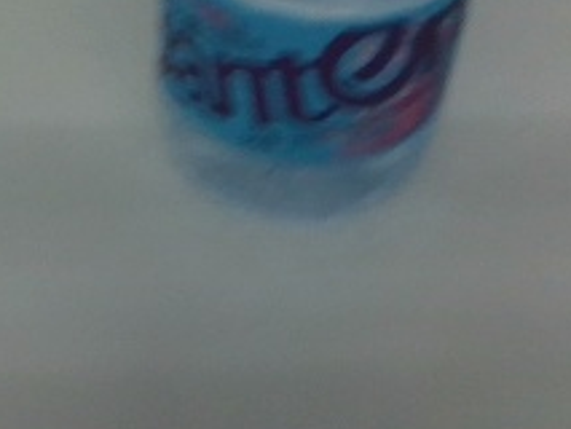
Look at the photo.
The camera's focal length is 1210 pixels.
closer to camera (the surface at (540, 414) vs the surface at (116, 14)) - the surface at (540, 414)
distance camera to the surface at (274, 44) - 235mm
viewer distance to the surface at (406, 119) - 257mm
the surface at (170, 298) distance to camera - 264mm
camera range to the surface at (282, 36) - 233mm
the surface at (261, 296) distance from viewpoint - 269mm
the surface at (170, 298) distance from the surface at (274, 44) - 64mm
